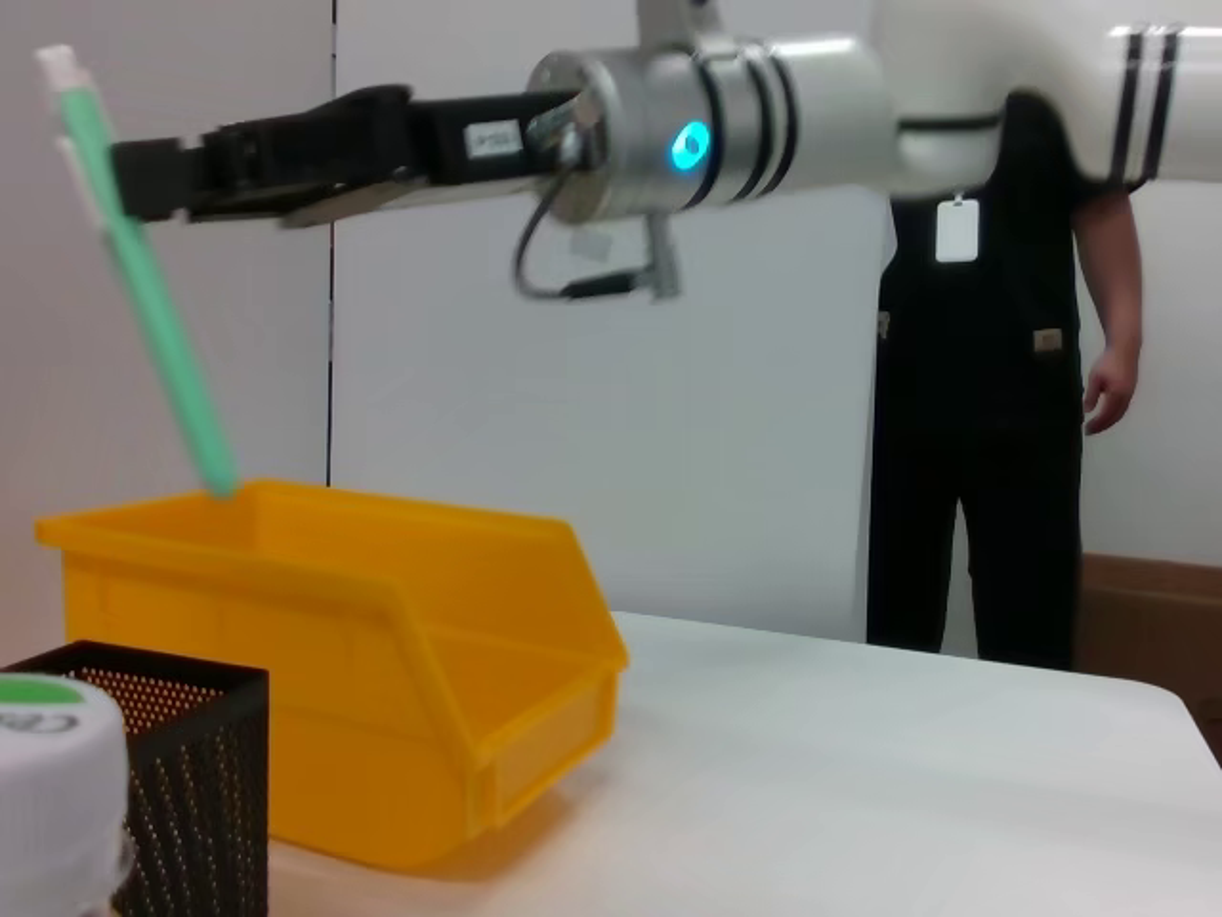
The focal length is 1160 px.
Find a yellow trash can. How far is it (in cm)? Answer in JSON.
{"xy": [346, 597], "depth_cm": 43.2}
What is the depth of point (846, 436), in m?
0.805
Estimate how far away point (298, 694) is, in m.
0.452
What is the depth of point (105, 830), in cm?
13.0
